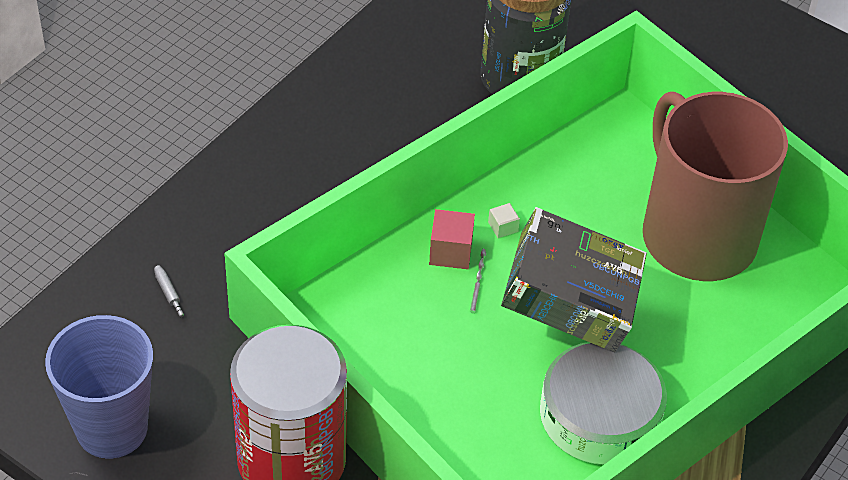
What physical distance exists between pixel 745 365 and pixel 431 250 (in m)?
0.254

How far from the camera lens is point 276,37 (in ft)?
9.026

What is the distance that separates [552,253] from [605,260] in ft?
0.132

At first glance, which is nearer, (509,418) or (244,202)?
(509,418)

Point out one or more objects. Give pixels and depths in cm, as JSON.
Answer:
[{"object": "block", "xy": [503, 220], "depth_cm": 131.1}, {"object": "mug", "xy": [701, 206], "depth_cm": 124.2}]

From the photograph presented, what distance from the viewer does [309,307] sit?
4.177 feet

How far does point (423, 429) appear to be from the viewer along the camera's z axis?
1.210m

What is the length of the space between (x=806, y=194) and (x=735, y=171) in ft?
0.183

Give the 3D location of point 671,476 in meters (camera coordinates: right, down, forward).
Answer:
(0.168, 0.161, 1.187)

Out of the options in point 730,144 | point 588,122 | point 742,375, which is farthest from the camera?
point 588,122

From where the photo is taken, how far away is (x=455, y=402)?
1225mm

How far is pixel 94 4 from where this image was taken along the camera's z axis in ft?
9.129

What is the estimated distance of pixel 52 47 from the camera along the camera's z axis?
2.718 meters

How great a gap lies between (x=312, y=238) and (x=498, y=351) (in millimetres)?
156

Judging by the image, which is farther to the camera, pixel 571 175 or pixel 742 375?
pixel 571 175

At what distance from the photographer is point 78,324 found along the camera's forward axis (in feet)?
3.793

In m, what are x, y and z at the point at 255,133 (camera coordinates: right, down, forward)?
(-0.134, -0.084, 1.384)

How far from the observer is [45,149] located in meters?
2.582
